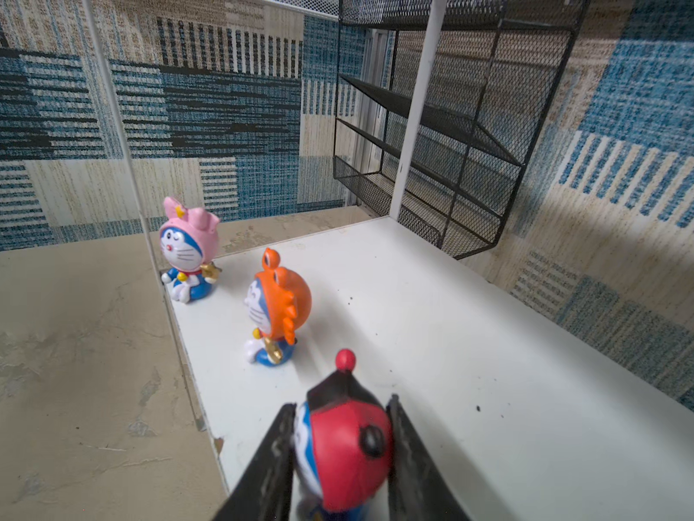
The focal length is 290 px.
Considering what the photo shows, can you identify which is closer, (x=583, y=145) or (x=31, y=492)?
(x=31, y=492)

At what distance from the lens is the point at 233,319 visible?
0.158 m

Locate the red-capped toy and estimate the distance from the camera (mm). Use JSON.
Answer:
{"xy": [348, 451], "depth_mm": 70}

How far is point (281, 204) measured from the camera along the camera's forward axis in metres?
0.710

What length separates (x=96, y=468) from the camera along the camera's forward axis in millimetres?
234

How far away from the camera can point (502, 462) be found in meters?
0.117

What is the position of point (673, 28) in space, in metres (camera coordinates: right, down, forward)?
(0.310, -0.207, 0.281)

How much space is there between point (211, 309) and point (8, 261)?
0.486 meters

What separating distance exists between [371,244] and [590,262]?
1.027 ft

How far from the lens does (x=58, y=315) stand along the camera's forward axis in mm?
349

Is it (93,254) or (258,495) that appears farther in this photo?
(93,254)

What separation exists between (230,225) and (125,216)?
0.658ft

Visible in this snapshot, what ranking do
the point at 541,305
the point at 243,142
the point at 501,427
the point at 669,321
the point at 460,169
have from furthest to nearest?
1. the point at 243,142
2. the point at 460,169
3. the point at 541,305
4. the point at 669,321
5. the point at 501,427

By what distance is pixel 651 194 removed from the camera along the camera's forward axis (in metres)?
0.317

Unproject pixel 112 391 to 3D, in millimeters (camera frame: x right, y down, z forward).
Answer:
(-231, 120, 285)

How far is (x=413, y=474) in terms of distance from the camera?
0.067 meters

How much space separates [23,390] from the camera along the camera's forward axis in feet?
0.902

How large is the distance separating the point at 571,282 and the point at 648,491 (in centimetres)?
33.9
